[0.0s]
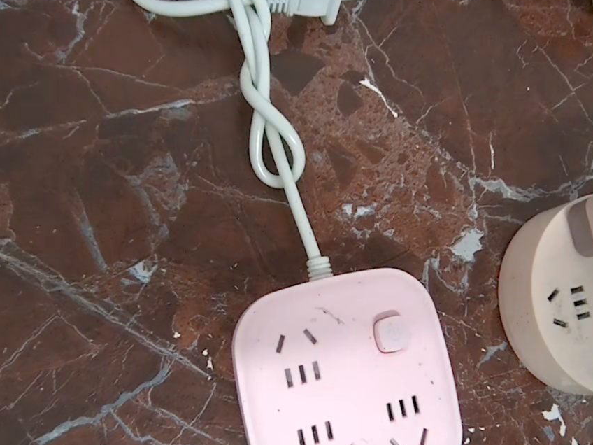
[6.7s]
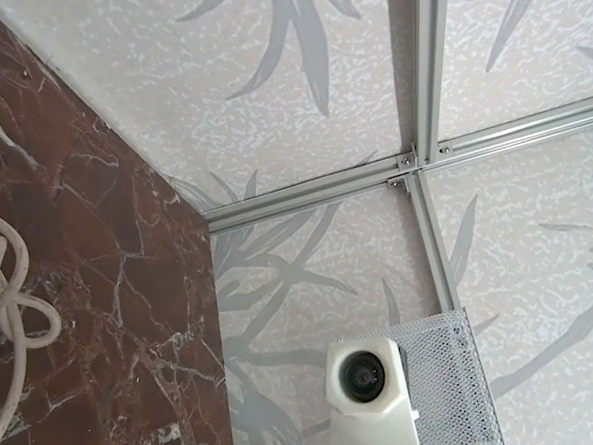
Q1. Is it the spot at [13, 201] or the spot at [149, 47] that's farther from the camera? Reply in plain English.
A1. The spot at [149, 47], by depth.

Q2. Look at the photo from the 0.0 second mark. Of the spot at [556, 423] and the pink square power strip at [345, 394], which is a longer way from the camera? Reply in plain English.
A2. The spot at [556, 423] is deeper.

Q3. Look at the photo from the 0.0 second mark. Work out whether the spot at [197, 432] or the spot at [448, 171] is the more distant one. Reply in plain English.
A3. The spot at [448, 171] is further away.

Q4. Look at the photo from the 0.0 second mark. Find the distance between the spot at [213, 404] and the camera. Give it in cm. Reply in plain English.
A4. It's about 21.9 cm away.

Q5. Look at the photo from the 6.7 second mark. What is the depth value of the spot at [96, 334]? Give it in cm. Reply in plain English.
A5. I'd say 44.0 cm.

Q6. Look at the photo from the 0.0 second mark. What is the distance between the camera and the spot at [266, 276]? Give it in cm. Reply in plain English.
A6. 23.9 cm or so.

